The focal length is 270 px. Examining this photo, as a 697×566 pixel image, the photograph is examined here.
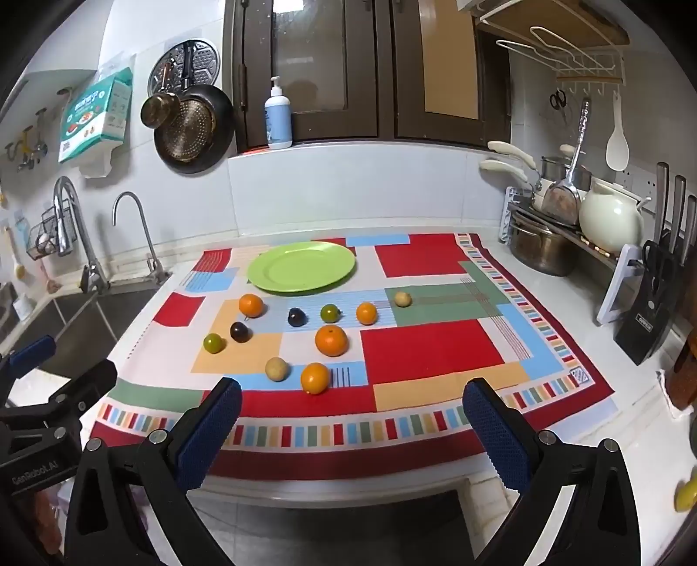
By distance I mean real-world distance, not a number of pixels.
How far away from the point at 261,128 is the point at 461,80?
0.548 metres

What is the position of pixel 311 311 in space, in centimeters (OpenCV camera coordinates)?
(-6.6, 2.0, 42.2)

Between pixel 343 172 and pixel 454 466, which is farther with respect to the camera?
pixel 343 172

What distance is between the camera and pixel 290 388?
29.6 centimetres

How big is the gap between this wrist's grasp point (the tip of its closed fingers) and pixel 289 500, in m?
0.164

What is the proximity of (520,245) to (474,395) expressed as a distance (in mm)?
611

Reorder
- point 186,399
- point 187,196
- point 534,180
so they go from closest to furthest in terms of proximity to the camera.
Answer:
point 186,399 → point 534,180 → point 187,196

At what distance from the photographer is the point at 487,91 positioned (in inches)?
19.84

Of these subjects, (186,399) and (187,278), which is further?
(187,278)

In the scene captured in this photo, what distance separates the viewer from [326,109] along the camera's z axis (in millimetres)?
545

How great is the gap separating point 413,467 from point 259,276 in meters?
0.423

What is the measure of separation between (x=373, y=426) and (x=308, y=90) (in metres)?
0.715

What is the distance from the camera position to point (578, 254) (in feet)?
1.591

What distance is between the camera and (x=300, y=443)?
23.5cm

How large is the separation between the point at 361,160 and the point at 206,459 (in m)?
0.619

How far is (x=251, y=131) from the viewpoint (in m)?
0.544

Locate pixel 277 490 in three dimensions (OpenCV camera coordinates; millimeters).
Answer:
(-68, 173, 191)

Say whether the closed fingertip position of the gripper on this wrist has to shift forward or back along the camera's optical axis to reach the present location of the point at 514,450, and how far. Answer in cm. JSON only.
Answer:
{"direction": "back", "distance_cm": 6.8}

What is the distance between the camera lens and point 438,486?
0.191 meters

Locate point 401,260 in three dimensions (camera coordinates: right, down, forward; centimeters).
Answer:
(10.5, -8.3, 56.7)

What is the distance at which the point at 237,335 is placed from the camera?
0.352 meters

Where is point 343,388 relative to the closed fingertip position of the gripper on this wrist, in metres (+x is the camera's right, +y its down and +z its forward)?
(-0.011, 0.066, 0.168)

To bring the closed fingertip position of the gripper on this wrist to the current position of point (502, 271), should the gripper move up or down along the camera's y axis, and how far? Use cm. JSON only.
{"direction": "up", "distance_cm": 9.8}

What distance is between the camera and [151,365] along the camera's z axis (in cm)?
31.2

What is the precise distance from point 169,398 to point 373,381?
0.263 metres

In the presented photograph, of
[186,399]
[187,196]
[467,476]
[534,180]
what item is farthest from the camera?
[187,196]

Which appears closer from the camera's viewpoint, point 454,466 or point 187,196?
point 454,466
